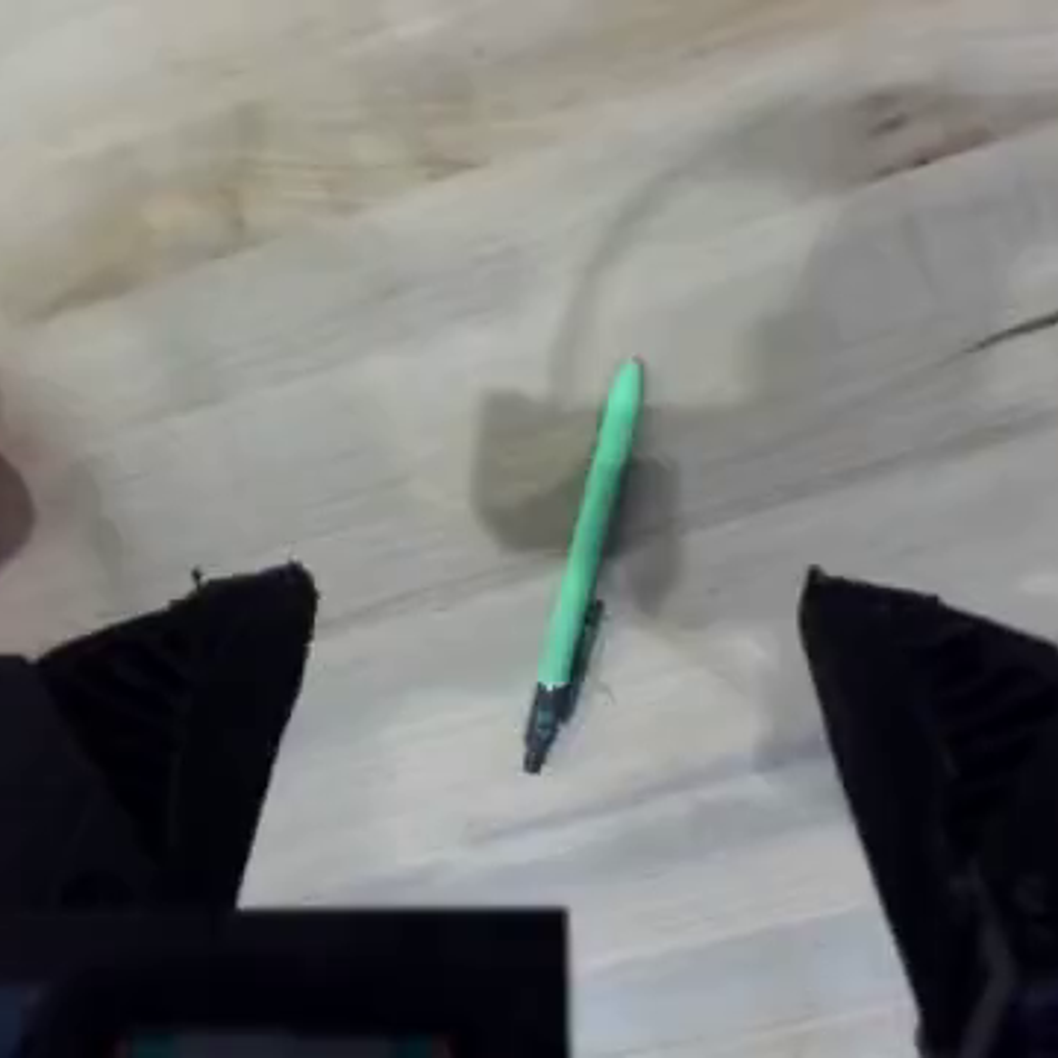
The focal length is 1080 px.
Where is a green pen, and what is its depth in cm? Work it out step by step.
Pixel: (580, 612)
Opposite edges: (537, 770), (640, 363)
Apparent size = √((640 - 537)² + (770 - 363)²) = 420 px
Physical size ≈ 14.7 cm
Distance from the camera = focal length × physical size / apparent size = 1080 × 14.7 / 420 = 37.8 cm
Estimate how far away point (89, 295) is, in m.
0.38
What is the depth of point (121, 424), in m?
0.38
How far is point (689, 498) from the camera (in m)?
0.36
